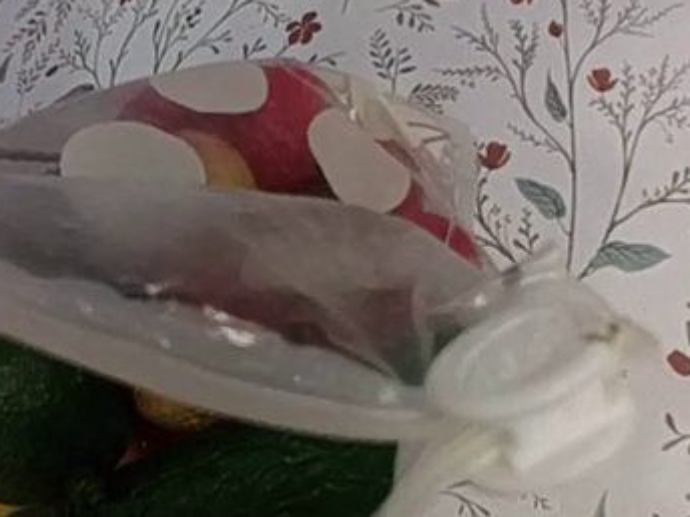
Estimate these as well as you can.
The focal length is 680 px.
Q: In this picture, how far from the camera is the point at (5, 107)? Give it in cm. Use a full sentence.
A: The point at (5, 107) is at a depth of 37.4cm.
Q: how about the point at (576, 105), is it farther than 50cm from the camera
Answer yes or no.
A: No.
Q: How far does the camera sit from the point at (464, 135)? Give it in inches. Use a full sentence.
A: The point at (464, 135) has a depth from the camera of 10.7in.
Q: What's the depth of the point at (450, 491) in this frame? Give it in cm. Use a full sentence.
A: The point at (450, 491) sits 23.6cm from the camera.
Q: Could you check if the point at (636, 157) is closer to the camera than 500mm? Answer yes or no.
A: Yes.
